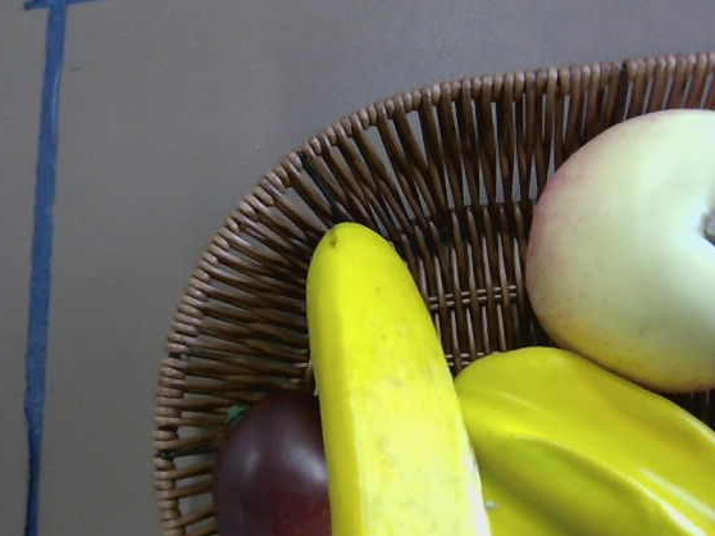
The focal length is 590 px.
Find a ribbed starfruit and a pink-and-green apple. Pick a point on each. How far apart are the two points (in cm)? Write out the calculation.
Ribbed starfruit: pixel (627, 509), depth ≈ 14.7 cm
Pink-and-green apple: pixel (643, 255), depth ≈ 14.9 cm
Difference in the image plane ≈ 6.3 cm
Depth difference = 14.9 − 14.7 = 0.2 cm
Total distance = √(difference in the image plane² + depth difference²) = √(6.3² + 0.2²) = 6.3 cm
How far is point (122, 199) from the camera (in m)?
0.261
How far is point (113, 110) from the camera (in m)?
0.267
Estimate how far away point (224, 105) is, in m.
0.259
